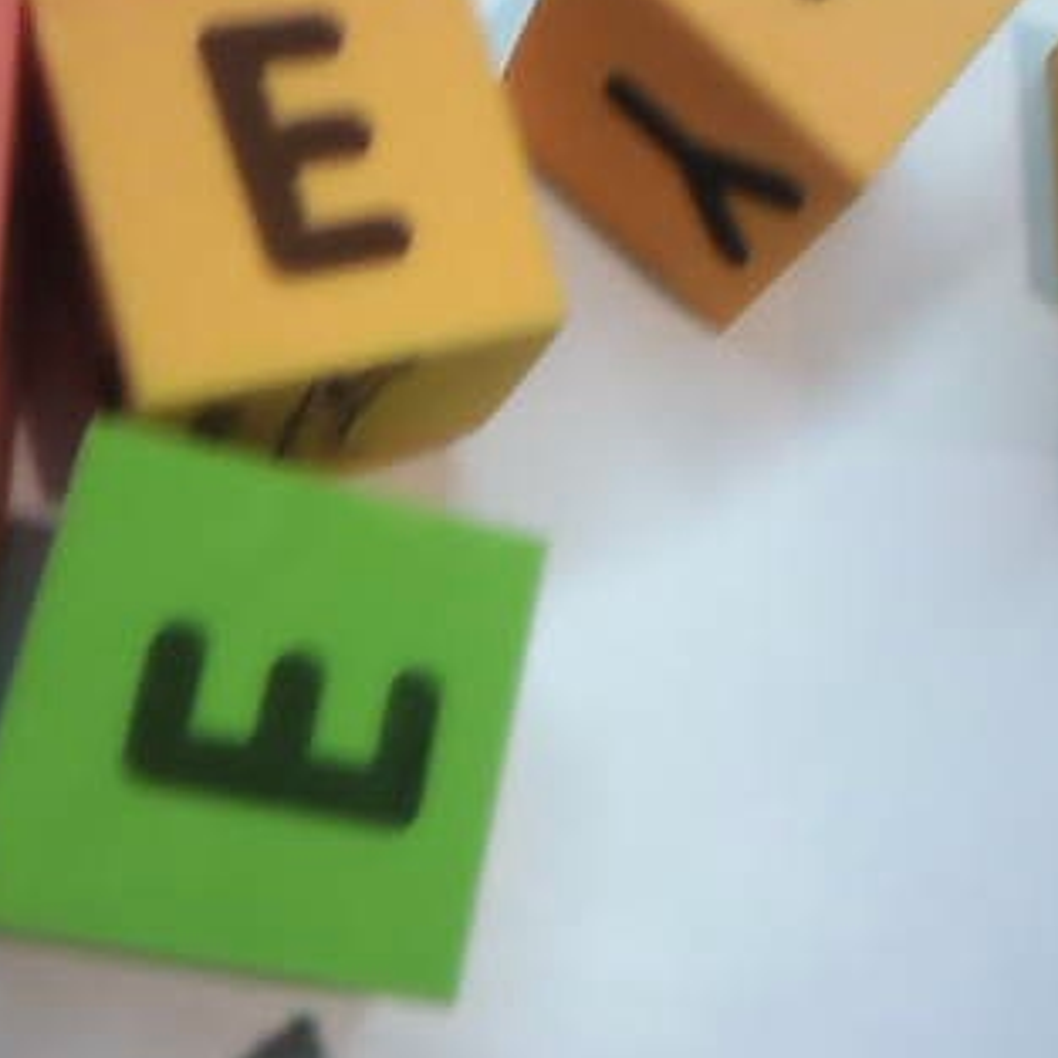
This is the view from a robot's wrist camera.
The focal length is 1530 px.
Find the depth of the green D-and-E cube at (241, 775).
15.5 cm
Tell me how wide the green D-and-E cube at (241, 775) is.
4.9 cm
